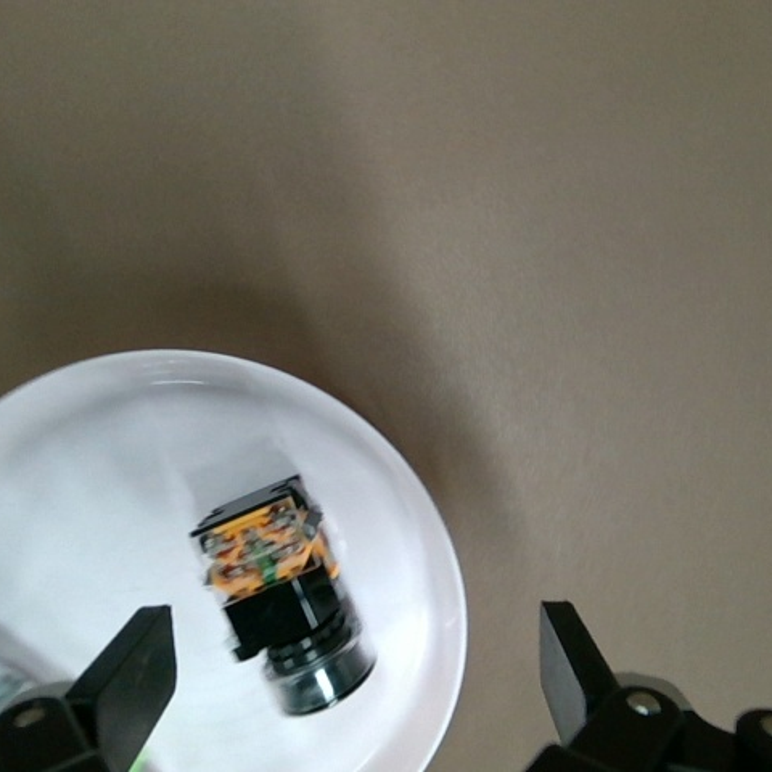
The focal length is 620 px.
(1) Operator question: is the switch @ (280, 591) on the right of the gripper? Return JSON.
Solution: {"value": false}
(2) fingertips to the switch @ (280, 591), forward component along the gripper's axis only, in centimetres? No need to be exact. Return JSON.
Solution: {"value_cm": 2}
